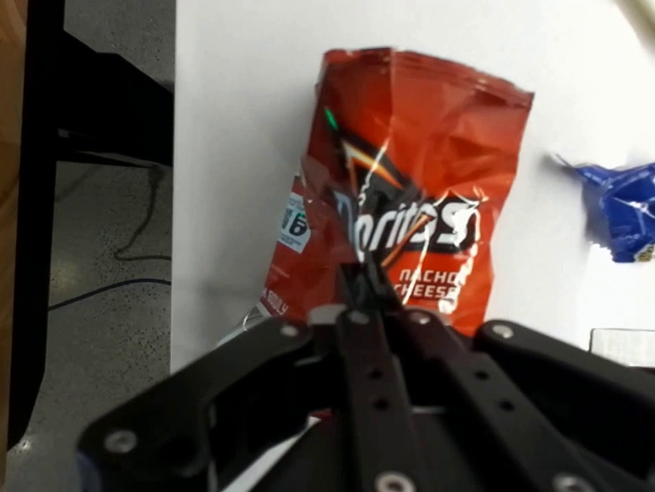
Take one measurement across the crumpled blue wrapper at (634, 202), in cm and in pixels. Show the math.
True size ~ 4.2 cm
Endpoints: (633, 167), (638, 261)
Apparent size = sqrt((638 - 633)**2 + (261 - 167)**2) = 94 px
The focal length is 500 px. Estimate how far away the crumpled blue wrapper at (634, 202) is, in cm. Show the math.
Depth = focal length * true size / apparent size = 500 * 4.2 / 94 = 22.3 cm
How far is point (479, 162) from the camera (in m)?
0.17
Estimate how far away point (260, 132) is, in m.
0.24
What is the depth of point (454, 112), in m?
0.16
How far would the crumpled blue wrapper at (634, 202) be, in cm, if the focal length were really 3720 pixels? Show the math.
Depth = focal length * true size / apparent size = 3720 * 4.2 / 94 = 166.2 cm
